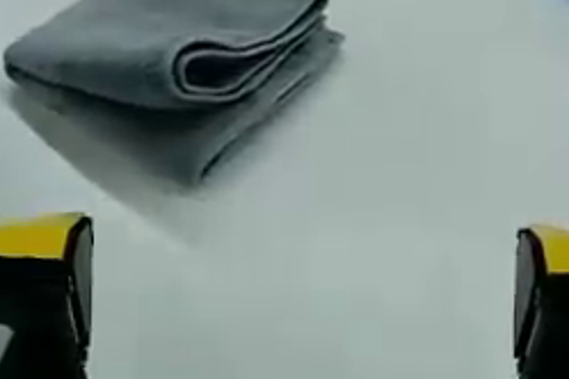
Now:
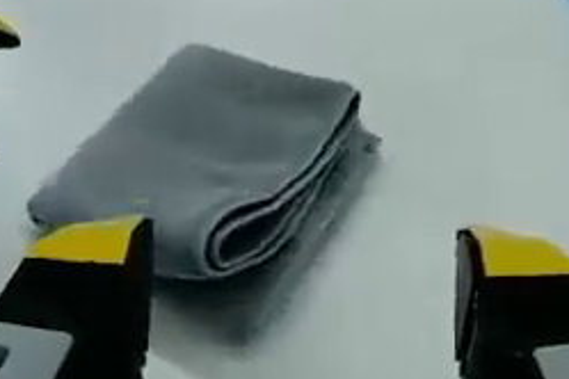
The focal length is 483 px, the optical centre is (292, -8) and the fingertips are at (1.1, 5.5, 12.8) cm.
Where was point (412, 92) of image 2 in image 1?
[383, 17]
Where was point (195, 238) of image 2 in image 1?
[164, 54]
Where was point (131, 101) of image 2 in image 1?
out of view
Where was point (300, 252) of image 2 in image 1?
[257, 109]
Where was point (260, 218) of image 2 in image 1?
[226, 61]
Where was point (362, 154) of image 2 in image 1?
[326, 44]
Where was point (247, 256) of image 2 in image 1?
[210, 91]
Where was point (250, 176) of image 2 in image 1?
[220, 33]
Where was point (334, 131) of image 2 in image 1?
[303, 14]
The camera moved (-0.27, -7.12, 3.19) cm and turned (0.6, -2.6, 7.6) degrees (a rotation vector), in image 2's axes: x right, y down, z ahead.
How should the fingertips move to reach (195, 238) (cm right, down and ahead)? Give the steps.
In image 1: (164, 54)
Lens distortion: too large to triangulate
Depth ≈ 19.5 cm
Right of the camera ≈ -4.4 cm
Down from the camera ≈ 11.1 cm
From the fingertips = (right, down, depth) - fingertips = (-4.4, 11.1, 19.5) - (1.1, 5.5, 12.8) = (-5.5, 5.6, 6.7) cm
Between the fingers? no
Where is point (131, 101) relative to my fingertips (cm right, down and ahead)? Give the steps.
In image 1: out of view, so can't triangulate
Depth ≈ 34.5 cm
Right of the camera ≈ -12.2 cm
Down from the camera ≈ 8.2 cm
From the fingertips = (right, down, depth) - fingertips = (-12.2, 8.2, 34.5) - (1.1, 5.5, 12.8) = (-13.3, 2.7, 21.7) cm
Between the fingers? no
